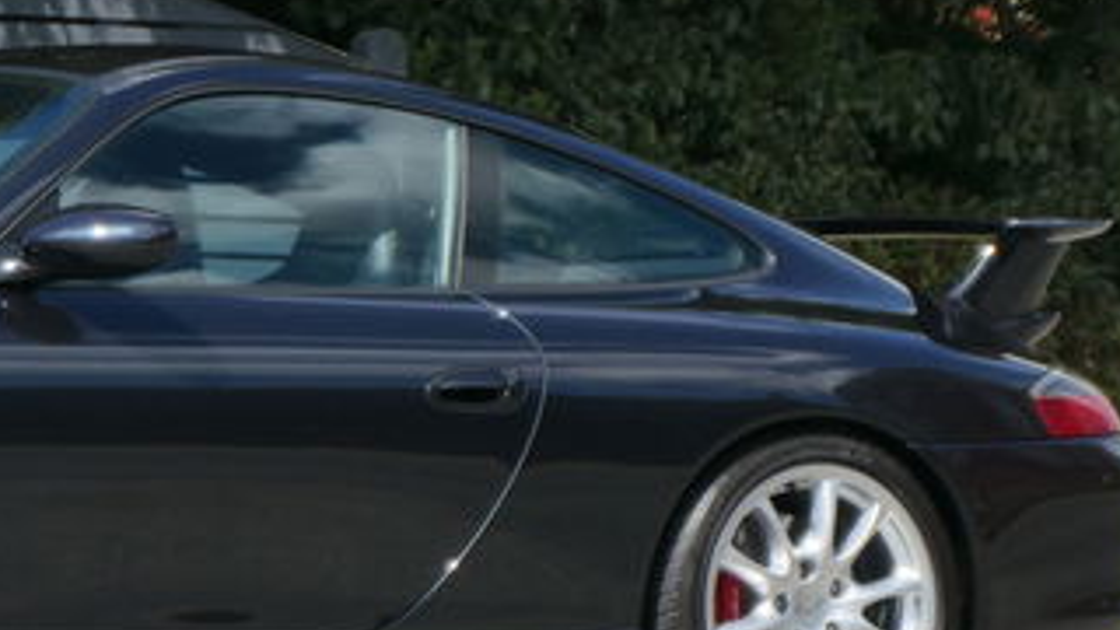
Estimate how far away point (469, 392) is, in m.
11.649
